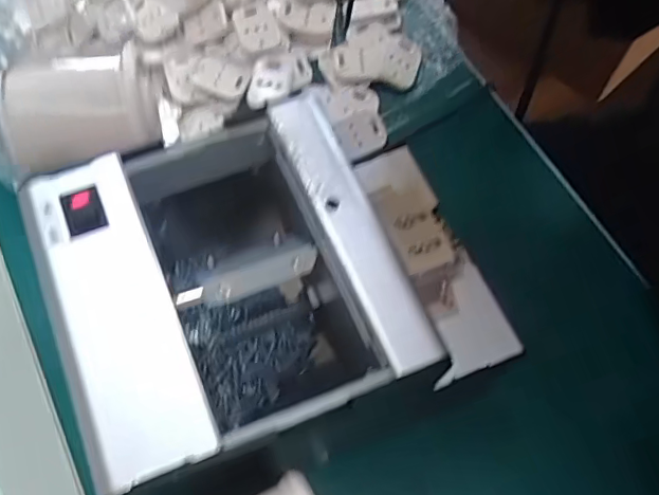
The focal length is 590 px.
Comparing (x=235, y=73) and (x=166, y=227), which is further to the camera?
(x=235, y=73)

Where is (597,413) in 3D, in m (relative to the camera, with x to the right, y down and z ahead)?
(0.194, 0.120, 0.433)

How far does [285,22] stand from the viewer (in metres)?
0.438

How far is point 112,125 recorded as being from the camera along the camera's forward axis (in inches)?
9.86

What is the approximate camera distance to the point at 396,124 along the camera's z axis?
0.418 m

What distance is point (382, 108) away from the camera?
0.421 m

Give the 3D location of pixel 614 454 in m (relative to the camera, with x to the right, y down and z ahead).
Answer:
(0.200, 0.146, 0.419)

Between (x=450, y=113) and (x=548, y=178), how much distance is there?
91 mm

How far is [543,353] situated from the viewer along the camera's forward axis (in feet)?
1.483

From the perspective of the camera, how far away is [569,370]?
0.447 m

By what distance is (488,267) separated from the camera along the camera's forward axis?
458 mm

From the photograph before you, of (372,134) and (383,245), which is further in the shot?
(372,134)

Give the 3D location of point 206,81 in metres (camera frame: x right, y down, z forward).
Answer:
(-0.085, -0.114, 0.415)

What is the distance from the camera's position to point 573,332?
0.452m

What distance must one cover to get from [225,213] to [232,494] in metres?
0.120

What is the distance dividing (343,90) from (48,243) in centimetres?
26.2

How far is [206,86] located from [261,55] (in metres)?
0.045

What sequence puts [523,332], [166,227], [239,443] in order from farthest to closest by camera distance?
[523,332]
[166,227]
[239,443]

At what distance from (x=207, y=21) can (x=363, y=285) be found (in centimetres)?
28.8

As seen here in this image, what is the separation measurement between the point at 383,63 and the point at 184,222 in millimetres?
236

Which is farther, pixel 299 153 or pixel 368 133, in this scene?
pixel 368 133

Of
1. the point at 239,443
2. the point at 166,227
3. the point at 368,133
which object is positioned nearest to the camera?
the point at 239,443

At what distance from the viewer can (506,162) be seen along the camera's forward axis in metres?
0.440
